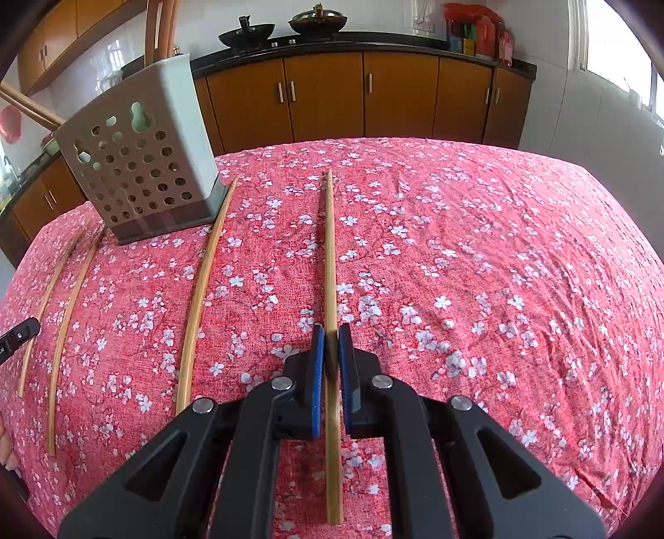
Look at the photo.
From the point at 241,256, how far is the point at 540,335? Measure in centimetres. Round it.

21 cm.

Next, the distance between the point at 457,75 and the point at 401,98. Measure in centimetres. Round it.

38 cm.

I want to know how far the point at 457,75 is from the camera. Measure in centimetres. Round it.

97 cm.

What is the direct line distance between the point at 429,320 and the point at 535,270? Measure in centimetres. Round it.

11 cm.

